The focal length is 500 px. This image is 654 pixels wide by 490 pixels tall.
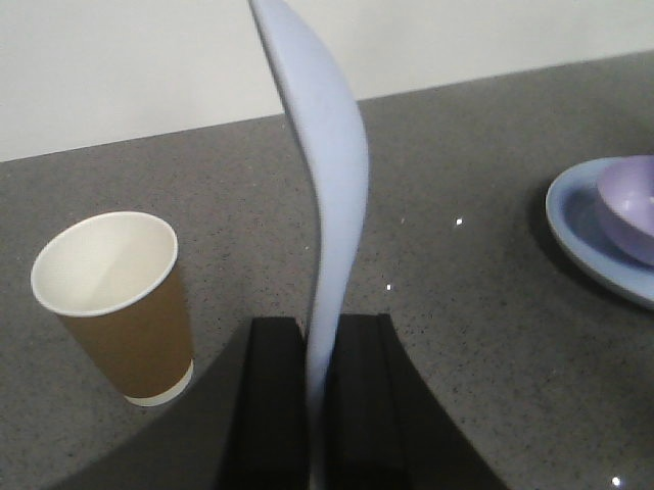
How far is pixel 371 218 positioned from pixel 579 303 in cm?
20.8

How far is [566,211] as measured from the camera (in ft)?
1.653

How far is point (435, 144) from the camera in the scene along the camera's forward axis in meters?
0.645

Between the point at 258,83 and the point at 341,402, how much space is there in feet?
2.084

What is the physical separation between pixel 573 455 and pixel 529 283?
0.156m

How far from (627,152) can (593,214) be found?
0.164 metres

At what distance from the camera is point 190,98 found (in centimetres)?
66.4

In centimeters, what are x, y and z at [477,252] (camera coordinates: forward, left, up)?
(49.4, -15.7, -2.8)

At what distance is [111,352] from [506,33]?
2.278ft

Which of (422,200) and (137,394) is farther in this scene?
(422,200)

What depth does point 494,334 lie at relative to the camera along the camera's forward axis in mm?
421

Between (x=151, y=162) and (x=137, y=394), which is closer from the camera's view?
(x=137, y=394)

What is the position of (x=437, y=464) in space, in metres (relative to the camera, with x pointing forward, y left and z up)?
(0.070, -0.017, -0.033)

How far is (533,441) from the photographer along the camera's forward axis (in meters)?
0.353

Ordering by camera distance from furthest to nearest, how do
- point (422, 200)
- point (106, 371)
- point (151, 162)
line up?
1. point (151, 162)
2. point (422, 200)
3. point (106, 371)

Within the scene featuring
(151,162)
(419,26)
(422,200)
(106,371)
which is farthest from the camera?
(419,26)

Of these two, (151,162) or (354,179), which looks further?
(151,162)

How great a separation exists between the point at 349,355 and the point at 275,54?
6.1 centimetres

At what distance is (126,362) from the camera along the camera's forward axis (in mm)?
332

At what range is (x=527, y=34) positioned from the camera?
760mm

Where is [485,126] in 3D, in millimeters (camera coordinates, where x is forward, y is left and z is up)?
(675, -226, 130)

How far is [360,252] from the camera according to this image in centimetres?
49.7

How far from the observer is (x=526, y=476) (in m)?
0.336
